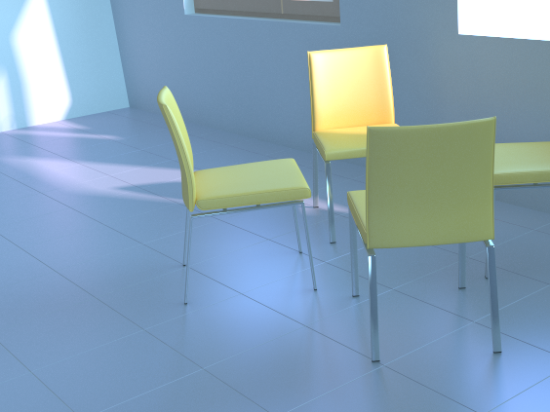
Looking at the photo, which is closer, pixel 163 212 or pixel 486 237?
pixel 486 237

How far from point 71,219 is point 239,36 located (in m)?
1.66

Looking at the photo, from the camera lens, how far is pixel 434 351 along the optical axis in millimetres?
2559

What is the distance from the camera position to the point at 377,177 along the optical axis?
93.5 inches

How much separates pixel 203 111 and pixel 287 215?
6.34 feet

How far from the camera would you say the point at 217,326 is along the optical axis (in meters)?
2.81

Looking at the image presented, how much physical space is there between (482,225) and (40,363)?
4.53 ft

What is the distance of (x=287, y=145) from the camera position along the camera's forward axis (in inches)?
193

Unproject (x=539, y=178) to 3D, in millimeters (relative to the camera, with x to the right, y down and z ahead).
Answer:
(883, -92, 2904)

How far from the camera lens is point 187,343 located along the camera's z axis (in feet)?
8.89

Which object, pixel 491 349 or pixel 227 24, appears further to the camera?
pixel 227 24

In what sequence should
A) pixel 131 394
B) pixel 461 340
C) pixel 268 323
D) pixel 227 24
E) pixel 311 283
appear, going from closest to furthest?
pixel 131 394
pixel 461 340
pixel 268 323
pixel 311 283
pixel 227 24

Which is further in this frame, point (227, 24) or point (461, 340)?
point (227, 24)

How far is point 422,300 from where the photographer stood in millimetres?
2887

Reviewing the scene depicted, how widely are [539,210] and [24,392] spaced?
2193 millimetres

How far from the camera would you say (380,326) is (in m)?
2.73

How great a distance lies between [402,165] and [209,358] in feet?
2.72

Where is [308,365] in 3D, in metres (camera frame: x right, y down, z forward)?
(0.10, 0.46, 2.53)

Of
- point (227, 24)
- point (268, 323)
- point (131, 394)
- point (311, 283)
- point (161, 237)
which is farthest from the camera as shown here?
point (227, 24)

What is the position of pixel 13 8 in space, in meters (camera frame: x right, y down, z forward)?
(-1.77, -1.34, 5.76)

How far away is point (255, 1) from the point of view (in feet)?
16.0

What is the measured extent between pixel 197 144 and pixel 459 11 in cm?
196

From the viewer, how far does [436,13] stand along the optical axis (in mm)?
3778
